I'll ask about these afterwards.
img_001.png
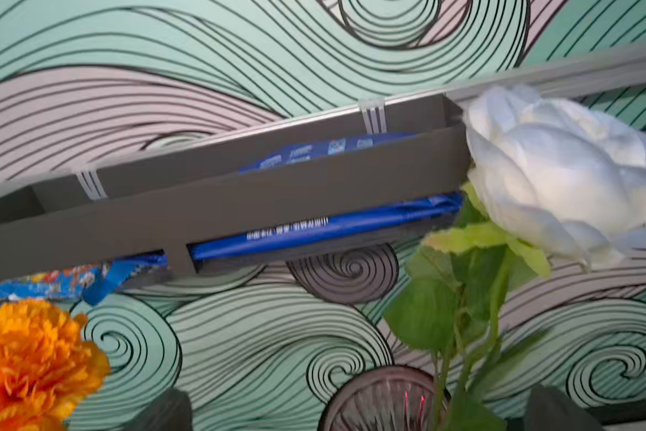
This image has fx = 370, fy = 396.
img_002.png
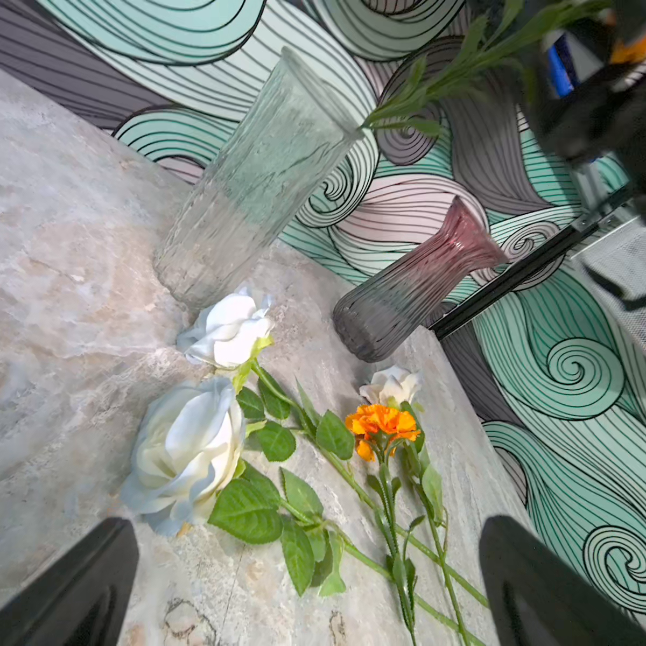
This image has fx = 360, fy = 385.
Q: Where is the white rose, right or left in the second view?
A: left
